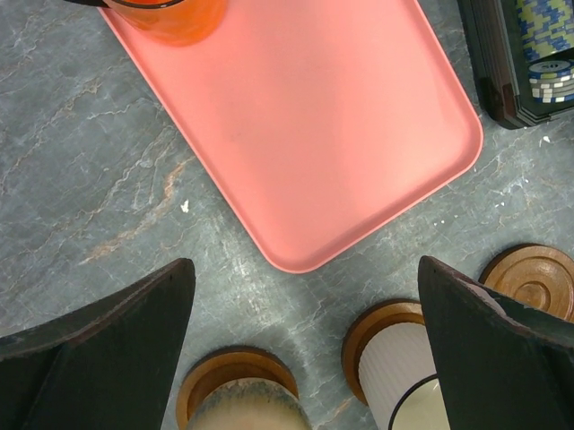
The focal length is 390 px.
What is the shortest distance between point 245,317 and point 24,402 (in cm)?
29.3

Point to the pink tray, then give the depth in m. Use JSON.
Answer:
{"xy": [308, 116], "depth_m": 0.328}

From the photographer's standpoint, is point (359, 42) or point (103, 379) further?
point (359, 42)

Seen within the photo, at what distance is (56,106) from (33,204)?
0.270ft

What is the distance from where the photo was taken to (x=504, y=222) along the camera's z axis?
353 millimetres

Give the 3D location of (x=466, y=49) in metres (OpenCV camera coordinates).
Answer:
(0.158, -0.146, 0.331)

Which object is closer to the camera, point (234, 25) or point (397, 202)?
point (234, 25)

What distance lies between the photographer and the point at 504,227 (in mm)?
354

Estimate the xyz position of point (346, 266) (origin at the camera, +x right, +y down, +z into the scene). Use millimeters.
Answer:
(54, 47, 349)

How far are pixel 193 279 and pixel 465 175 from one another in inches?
11.24

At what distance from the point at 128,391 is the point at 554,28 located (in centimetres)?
34.0

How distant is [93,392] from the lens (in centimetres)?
8.1

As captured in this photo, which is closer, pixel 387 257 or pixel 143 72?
pixel 143 72

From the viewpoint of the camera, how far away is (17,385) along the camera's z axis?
6.1 cm

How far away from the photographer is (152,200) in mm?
332

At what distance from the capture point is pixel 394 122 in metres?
0.333

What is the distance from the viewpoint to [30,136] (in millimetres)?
320

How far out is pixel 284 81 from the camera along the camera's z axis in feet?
1.062
